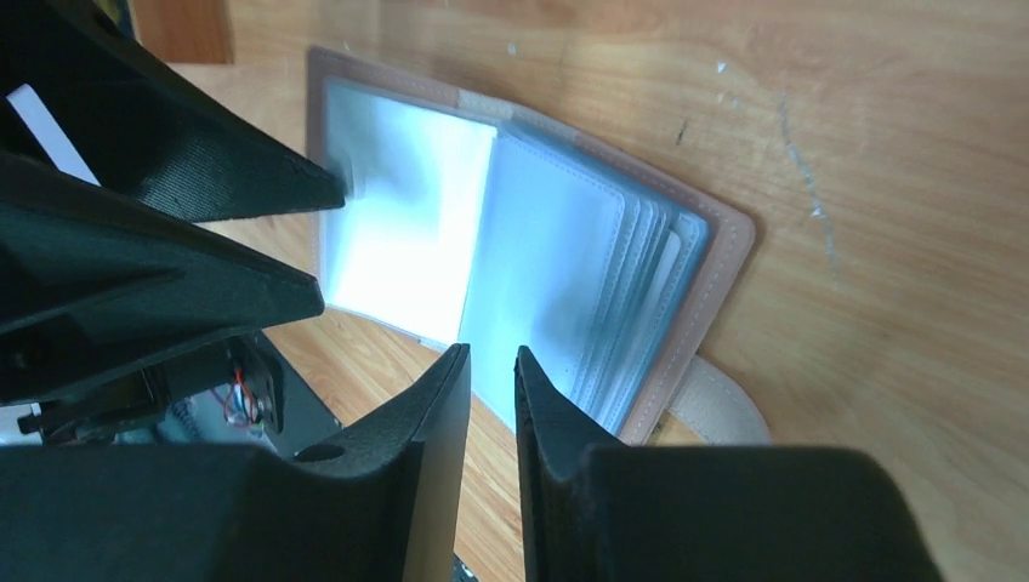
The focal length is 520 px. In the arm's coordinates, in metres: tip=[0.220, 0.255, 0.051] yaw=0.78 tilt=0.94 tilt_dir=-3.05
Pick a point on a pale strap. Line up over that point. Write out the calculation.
Pale strap: at (712, 406)
Going straight down, the gripper lands at: (550, 331)
Error right in the picture ≈ 0.050 m
Error up in the picture ≈ -0.011 m
Picture right, in the arm's axes = (cos(yaw), sin(yaw)) = (cos(0.78), sin(0.78)) = (0.711, 0.703)
Picture up, in the arm's axes = (-sin(yaw), cos(yaw)) = (-0.703, 0.711)
Move = error right · picture right + error up · picture up = 0.050 · (0.711, 0.703) + (-0.011) · (-0.703, 0.711) = (0.043, 0.027) m
New position = tip + move = (0.220, 0.255) + (0.043, 0.027) = (0.263, 0.282) m
Distance to move = √(0.043² + 0.027²) = 0.051 m
Lined up to begin with (within 0.02 m)? 0.051 ≥ 0.02, so no
